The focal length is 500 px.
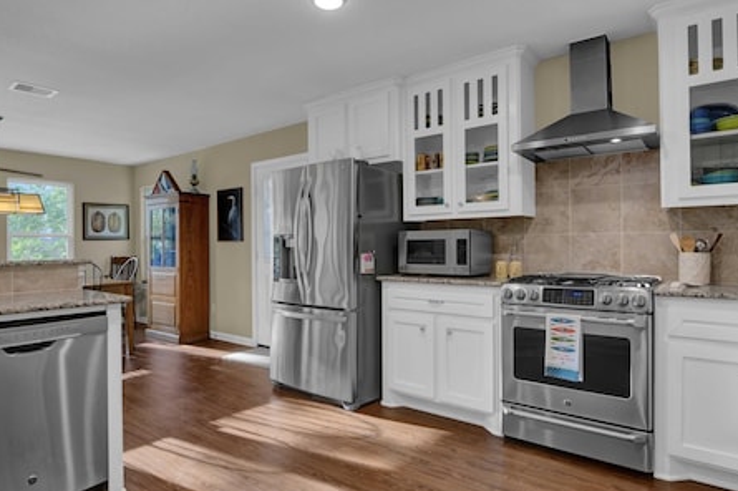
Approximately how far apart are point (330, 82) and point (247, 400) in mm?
2551

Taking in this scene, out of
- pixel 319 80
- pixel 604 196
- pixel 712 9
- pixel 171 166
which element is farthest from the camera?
pixel 171 166

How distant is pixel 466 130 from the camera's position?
360 centimetres

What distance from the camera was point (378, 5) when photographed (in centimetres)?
273

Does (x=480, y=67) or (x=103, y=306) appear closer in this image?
(x=103, y=306)

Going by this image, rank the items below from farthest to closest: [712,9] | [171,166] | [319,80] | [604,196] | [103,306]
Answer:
[171,166] → [319,80] → [604,196] → [712,9] → [103,306]

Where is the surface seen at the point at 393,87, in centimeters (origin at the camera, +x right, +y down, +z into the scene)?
(18, -121, 388)

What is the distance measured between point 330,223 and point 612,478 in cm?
236

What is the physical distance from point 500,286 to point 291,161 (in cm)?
304

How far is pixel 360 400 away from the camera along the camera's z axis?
12.0 feet

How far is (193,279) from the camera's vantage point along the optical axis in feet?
20.2

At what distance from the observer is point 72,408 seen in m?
2.11

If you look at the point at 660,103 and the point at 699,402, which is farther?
the point at 660,103

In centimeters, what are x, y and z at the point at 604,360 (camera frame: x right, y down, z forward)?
(124, 61, 269)

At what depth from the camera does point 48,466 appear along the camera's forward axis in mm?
2051

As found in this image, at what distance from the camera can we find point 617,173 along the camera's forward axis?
326 centimetres

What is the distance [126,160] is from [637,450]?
711cm

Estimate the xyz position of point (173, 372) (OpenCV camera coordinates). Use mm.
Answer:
(-1828, 1184, 4578)

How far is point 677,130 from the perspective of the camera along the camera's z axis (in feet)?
9.26

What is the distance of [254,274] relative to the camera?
578 centimetres

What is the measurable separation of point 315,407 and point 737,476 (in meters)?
2.47

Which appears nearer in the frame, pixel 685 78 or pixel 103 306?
pixel 103 306

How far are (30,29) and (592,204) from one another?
11.9ft
